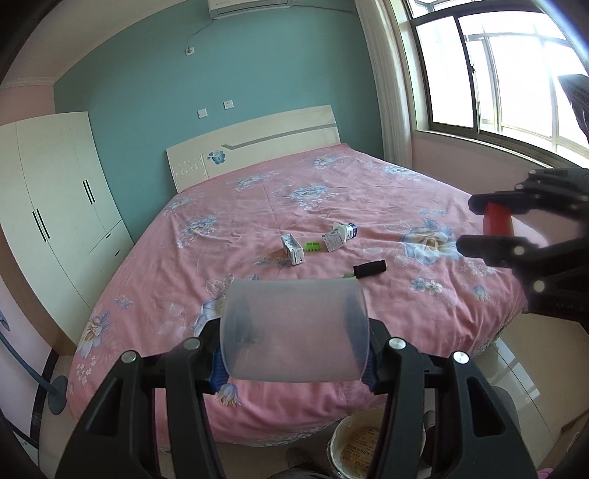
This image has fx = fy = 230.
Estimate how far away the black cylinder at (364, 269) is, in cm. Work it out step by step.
Real size: about 8.8 cm
Edges: (353, 272), (386, 265)
Size in the image = sqrt((386 - 353)^2 + (272 - 265)^2) = 34 px
Distance = focal length * real size / size in the image = 230 * 8.8 / 34 = 59.5 cm
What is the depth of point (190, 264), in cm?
79.0
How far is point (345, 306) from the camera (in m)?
0.087
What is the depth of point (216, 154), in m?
2.023
